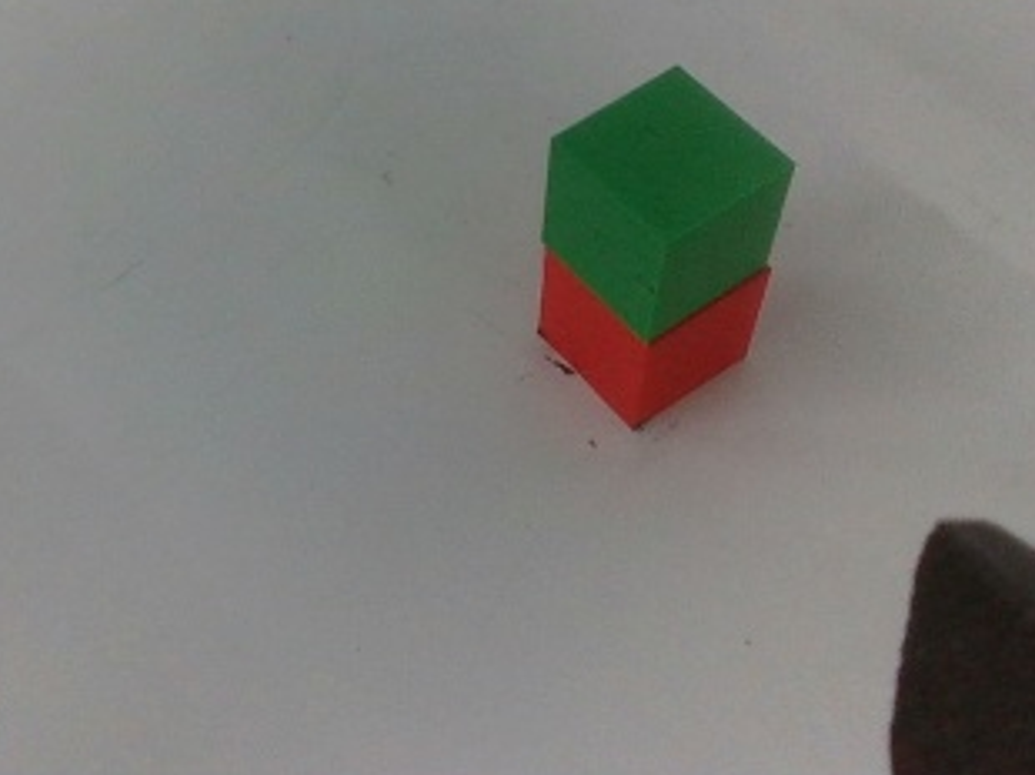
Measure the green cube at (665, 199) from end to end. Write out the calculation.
True size ≈ 6.9 cm
Edges: (582, 120), (746, 277)
Apparent size = √((746 − 582)² + (277 − 120)²) = 227 px
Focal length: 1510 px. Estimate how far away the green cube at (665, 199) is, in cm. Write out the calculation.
Distance from the camera = focal length × true size ÷ apparent size = 1510 × 6.9 ÷ 227 = 45.9 cm
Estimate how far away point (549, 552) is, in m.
0.468
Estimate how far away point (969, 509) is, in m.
0.471
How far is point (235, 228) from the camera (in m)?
0.547
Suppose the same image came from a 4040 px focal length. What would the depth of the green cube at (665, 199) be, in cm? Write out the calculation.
Distance from the camera = focal length × true size ÷ apparent size = 4040 × 6.9 ÷ 227 = 122.8 cm
